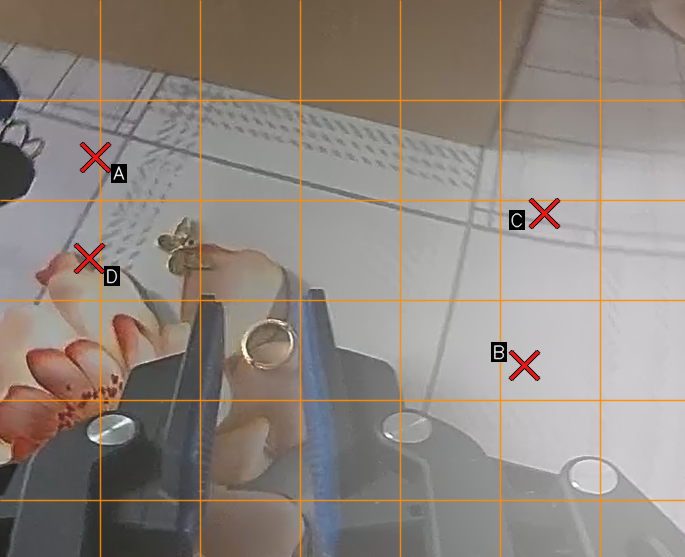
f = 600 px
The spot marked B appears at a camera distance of 0.14 metres.
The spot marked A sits 0.16 metres from the camera.
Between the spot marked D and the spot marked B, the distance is 0.11 metres.
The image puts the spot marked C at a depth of 0.16 metres.
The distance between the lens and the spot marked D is 0.15 metres.
